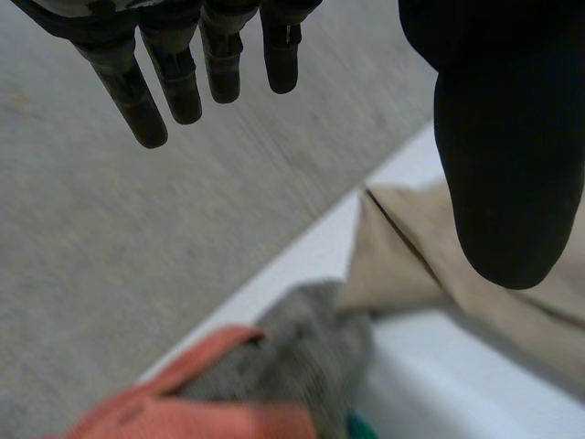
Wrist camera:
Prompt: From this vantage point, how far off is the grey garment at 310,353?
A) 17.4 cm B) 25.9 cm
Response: B

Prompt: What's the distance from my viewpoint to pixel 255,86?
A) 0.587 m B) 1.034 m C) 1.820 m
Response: A

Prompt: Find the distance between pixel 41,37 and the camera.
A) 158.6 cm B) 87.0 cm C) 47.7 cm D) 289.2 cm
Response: C

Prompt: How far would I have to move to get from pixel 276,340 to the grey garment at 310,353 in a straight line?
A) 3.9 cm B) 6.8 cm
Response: A

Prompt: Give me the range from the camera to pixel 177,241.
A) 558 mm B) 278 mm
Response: A

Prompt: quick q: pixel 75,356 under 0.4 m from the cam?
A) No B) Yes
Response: A

